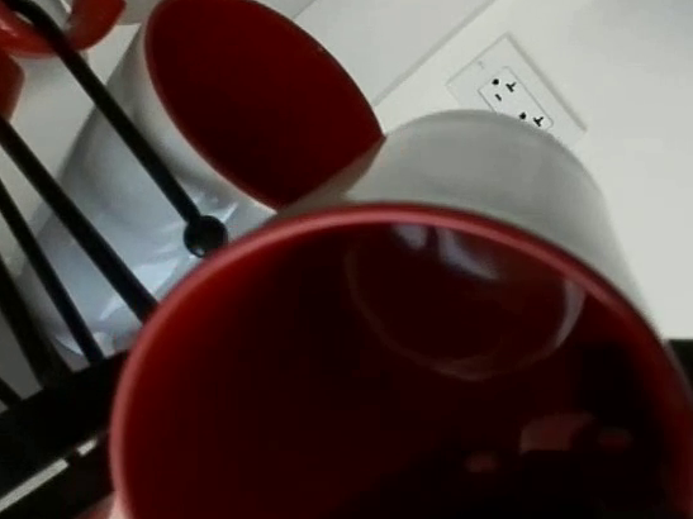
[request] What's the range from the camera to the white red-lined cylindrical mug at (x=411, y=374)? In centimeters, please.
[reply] 21.3 cm.
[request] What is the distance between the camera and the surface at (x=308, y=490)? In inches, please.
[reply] 7.0 in.
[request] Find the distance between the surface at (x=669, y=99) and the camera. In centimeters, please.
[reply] 76.2 cm.
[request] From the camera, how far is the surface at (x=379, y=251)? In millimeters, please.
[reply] 213 mm.
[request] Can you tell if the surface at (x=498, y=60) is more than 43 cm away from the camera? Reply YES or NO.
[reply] YES.
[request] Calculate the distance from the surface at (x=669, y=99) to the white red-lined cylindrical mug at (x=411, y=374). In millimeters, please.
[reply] 628 mm.
